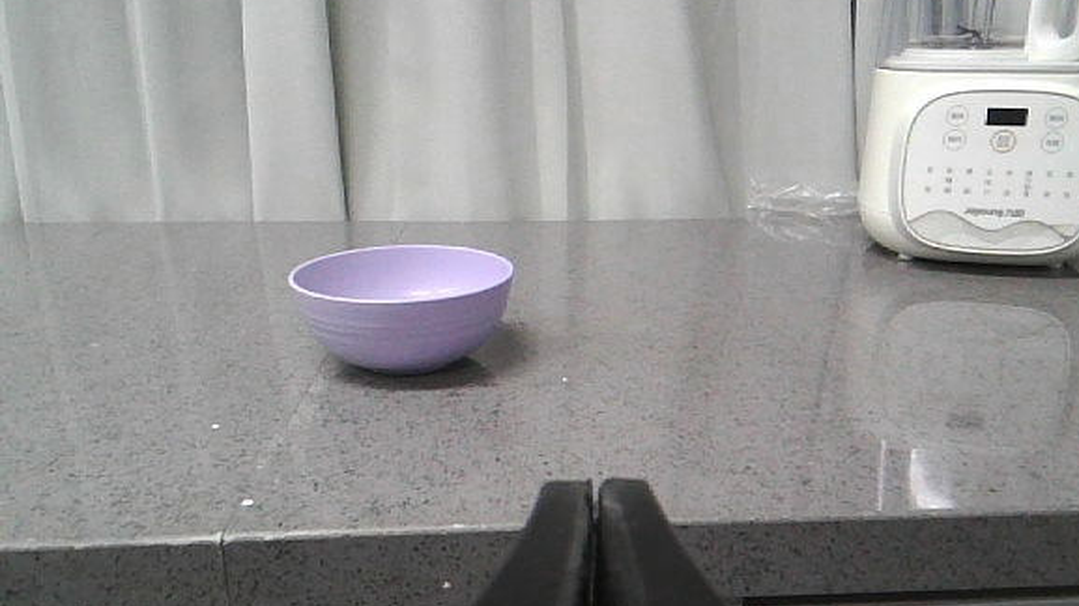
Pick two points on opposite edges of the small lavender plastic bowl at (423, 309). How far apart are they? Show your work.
Actual span: about 11.5 cm
Opposite edges: (302, 309), (503, 309)
Span in pixels = 503 - 302 = 201 px
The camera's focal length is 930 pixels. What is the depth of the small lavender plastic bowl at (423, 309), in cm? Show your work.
Depth = focal length * actual span / span in pixels = 930 * 11.5 / 201 = 53.2 cm
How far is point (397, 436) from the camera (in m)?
0.480
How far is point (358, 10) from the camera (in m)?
0.955
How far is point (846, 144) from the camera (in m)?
1.022
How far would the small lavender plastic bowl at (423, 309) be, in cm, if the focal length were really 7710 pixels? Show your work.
Depth = focal length * actual span / span in pixels = 7710 * 11.5 / 201 = 441.1 cm
